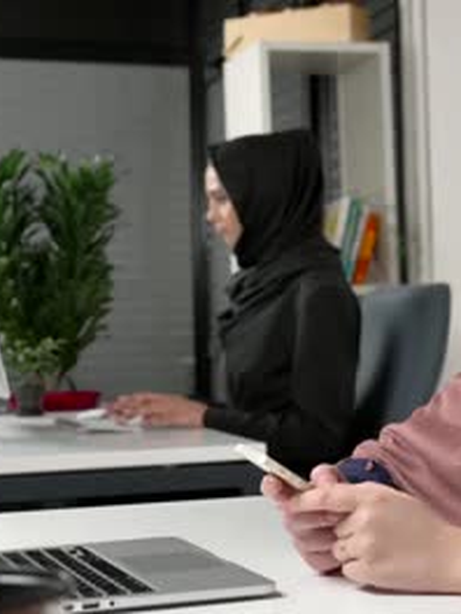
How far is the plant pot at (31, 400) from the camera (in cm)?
318.8
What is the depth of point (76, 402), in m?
3.34
